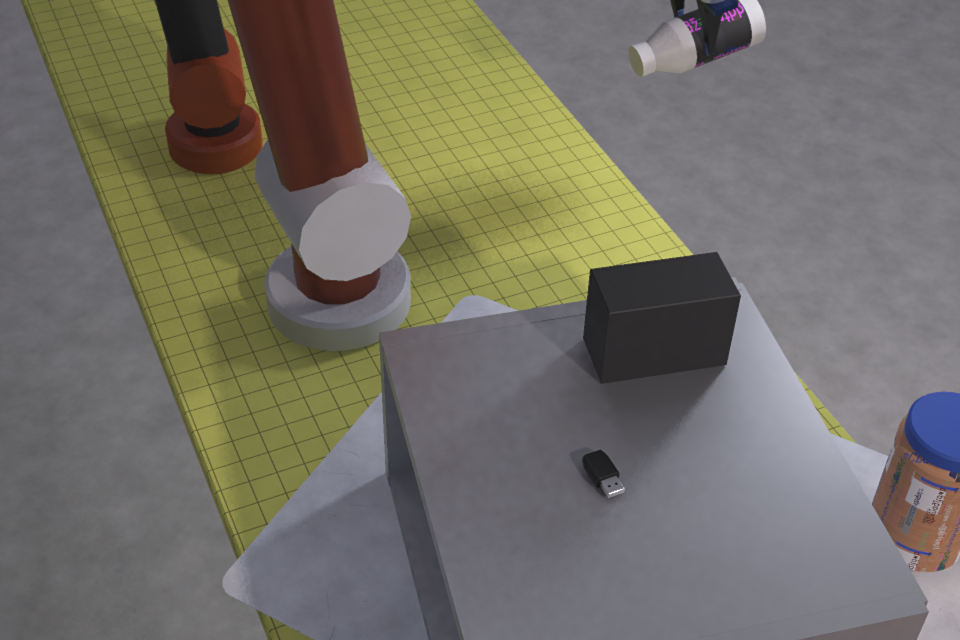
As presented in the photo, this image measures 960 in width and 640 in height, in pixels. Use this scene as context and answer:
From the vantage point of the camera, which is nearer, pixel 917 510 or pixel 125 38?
pixel 917 510

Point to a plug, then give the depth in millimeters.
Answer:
(603, 472), 877 millimeters

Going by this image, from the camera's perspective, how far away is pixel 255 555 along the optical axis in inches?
40.66

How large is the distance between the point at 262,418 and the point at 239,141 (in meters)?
0.36

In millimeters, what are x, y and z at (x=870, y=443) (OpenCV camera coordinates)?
(693, 219, 2338)

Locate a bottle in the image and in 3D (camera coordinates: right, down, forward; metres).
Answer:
[688,43], at (0.192, -0.254, 1.211)

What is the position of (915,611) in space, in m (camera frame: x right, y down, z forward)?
(0.269, 0.180, 0.813)

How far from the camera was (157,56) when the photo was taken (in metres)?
1.55

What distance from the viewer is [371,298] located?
1.20m

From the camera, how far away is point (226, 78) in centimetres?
131.9

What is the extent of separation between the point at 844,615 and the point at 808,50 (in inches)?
105.65

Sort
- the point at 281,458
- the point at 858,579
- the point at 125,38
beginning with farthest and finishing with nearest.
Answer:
the point at 125,38, the point at 281,458, the point at 858,579

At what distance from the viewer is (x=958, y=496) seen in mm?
961

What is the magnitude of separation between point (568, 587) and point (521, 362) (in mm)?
199

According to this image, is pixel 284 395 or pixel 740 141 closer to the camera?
pixel 284 395

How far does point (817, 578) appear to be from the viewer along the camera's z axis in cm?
83.0

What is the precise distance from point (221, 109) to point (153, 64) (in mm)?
245

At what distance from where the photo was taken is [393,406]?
3.352 feet

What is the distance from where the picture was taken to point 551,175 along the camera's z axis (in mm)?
1397
